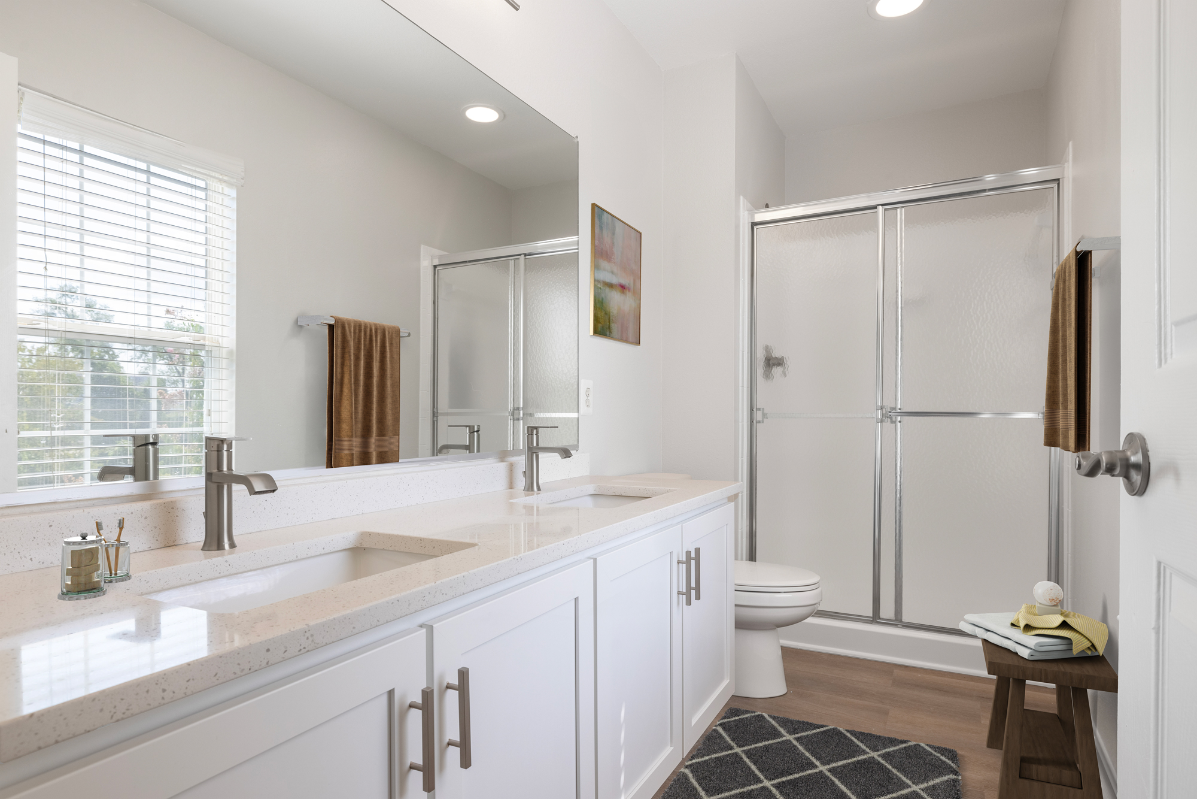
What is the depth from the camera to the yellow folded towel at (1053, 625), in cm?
174.5
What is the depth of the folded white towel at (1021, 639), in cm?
173.7
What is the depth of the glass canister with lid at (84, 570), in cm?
83.1
